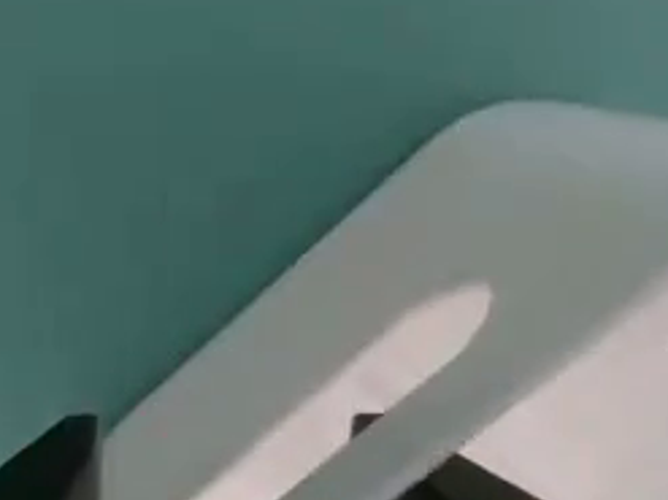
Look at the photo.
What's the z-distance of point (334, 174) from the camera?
15.3 centimeters
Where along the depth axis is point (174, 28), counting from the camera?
14.1 centimeters
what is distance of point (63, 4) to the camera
13.7 centimeters
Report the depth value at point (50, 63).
14.0 centimeters
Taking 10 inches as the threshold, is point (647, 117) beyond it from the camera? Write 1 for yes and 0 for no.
0
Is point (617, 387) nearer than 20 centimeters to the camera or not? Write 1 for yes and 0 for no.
1
